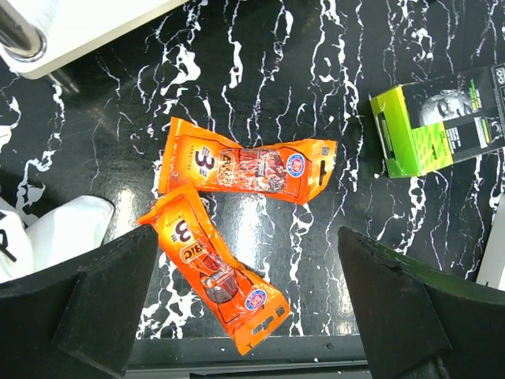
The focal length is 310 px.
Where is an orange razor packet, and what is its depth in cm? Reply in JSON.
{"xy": [289, 171], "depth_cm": 32.2}
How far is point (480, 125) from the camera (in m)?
0.35
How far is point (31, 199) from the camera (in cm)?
29.4
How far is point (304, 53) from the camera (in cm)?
35.7
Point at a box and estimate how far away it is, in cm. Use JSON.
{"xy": [439, 122], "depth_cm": 33.5}
